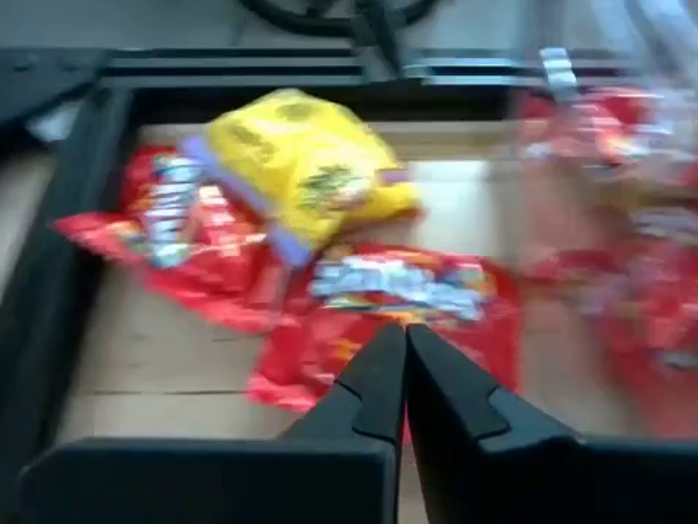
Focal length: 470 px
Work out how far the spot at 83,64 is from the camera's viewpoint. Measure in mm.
It's about 199 mm away.
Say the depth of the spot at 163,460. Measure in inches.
Somewhere near 1.4 in.
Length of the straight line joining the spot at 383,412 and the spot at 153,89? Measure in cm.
Just about 18.6 cm.
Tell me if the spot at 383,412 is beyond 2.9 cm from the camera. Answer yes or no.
yes
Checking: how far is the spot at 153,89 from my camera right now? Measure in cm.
It's about 20.0 cm away.
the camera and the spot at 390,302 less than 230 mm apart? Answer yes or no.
yes
